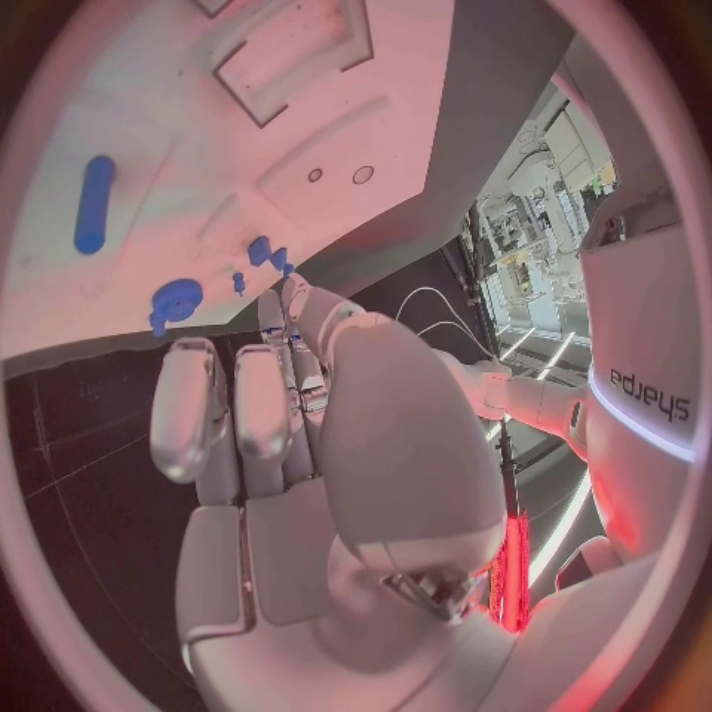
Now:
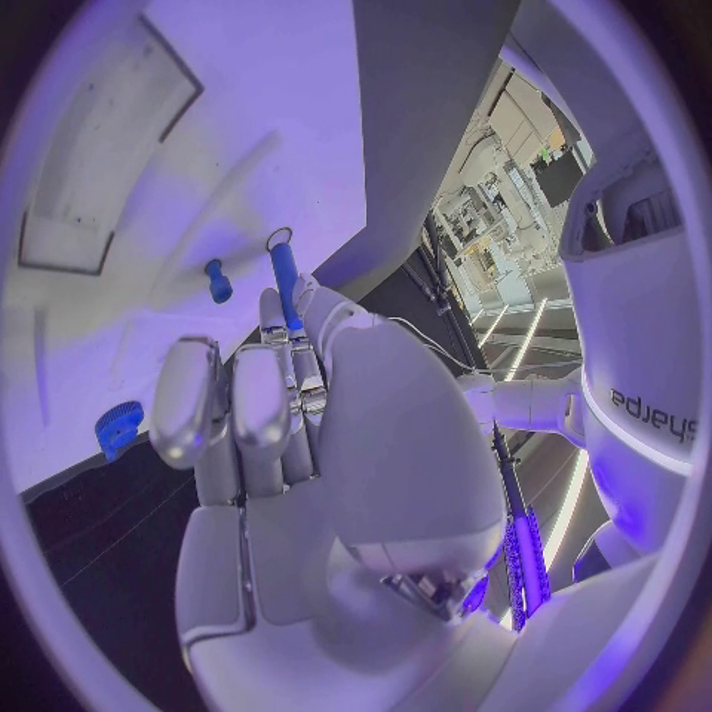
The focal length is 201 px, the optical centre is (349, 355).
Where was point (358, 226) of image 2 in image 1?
[416, 189]
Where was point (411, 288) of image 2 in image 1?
[446, 272]
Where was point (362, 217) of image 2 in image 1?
[421, 182]
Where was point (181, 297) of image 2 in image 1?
[281, 190]
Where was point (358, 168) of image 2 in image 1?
[428, 141]
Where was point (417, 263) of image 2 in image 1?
[455, 250]
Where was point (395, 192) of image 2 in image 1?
[450, 171]
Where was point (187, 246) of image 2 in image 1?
[305, 149]
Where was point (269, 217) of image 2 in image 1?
[362, 154]
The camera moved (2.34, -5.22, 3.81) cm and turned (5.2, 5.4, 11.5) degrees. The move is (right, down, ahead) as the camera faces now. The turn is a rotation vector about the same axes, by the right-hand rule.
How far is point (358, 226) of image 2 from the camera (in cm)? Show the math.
In image 1: (416, 189)
Lens distortion: too large to triangulate
Estimated depth ≈ 22.1 cm
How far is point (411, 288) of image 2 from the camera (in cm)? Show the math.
In image 1: (446, 272)
Lens distortion: too large to triangulate
Estimated depth ≈ 67.0 cm
